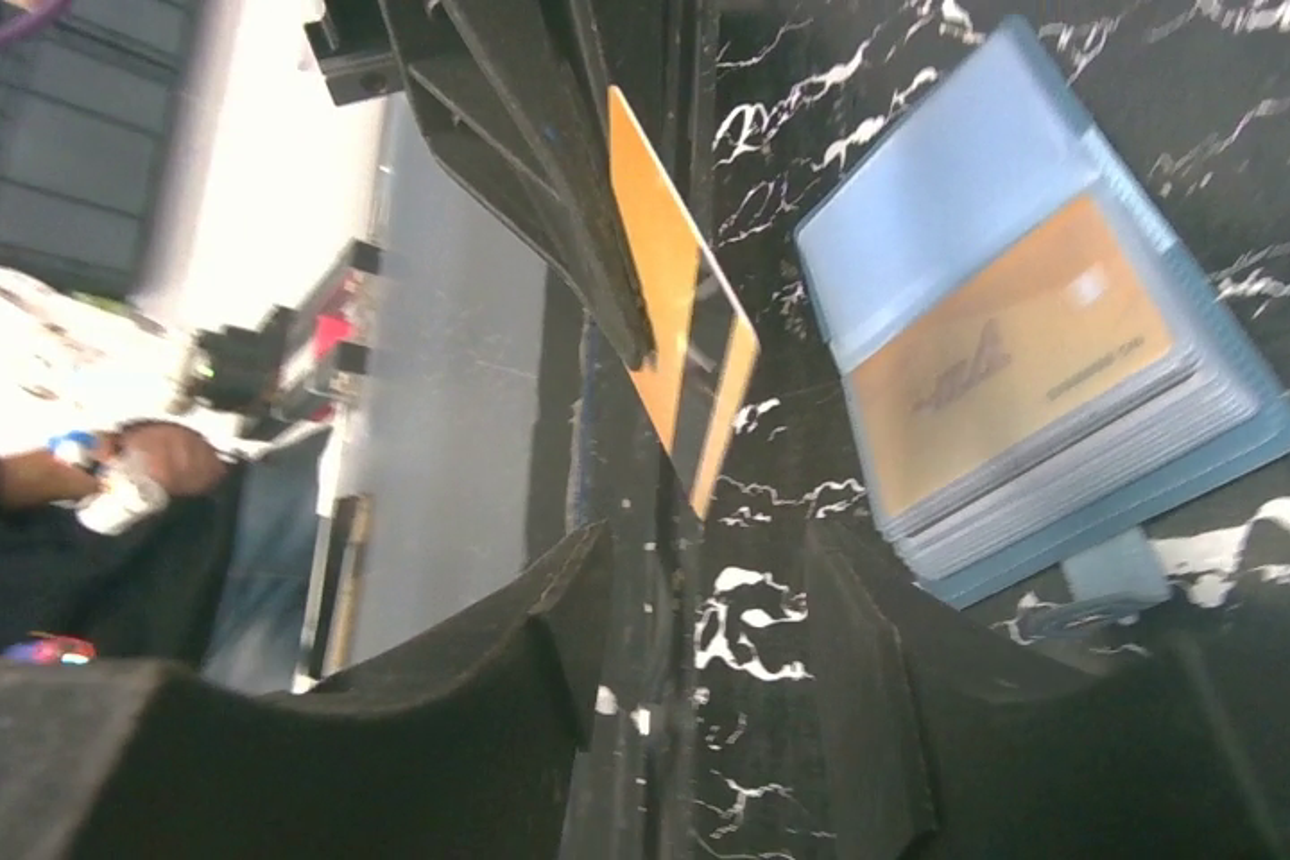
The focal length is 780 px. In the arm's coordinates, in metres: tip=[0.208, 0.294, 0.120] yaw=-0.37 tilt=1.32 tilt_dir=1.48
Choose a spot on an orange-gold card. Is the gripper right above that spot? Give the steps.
Orange-gold card: at (1050, 326)
Going straight down, the gripper lands at: (963, 581)
Gap right in the image ~ 0.038 m
Gap up in the image ~ 0.059 m
Image right, in the arm's axes = (cos(yaw), sin(yaw)) = (cos(-0.37), sin(-0.37)) = (0.932, -0.362)
Image up, in the arm's axes = (-sin(yaw), cos(yaw)) = (0.362, 0.932)
Move = gap right * image right + gap up * image up = 0.038 * (0.932, -0.362) + 0.059 * (0.362, 0.932) = (0.057, 0.041) m
New position = tip + move = (0.208, 0.294) + (0.057, 0.041) = (0.265, 0.335) m
Distance to move = sqrt(0.057**2 + 0.041**2) = 0.070 m
Lined up (within 0.02 m)? 0.070 >= 0.02, so no
